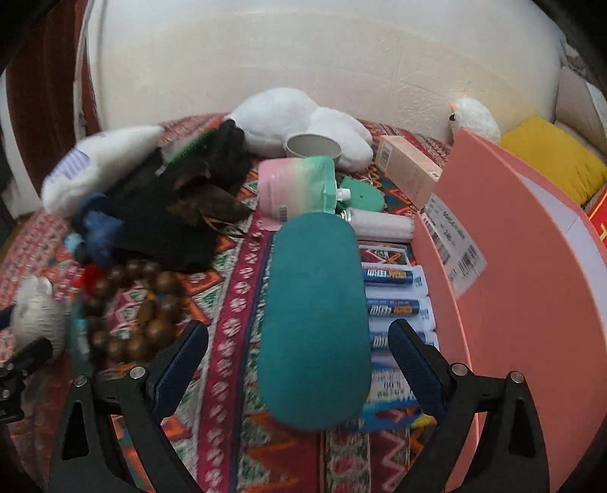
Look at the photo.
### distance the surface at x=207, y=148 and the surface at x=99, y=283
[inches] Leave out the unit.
7

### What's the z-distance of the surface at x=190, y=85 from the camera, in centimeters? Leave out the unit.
49

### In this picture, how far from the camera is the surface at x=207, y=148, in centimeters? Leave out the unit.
22

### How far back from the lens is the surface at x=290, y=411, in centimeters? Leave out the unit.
10

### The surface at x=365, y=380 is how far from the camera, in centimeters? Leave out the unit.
10

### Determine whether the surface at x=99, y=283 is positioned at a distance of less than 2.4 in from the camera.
No.

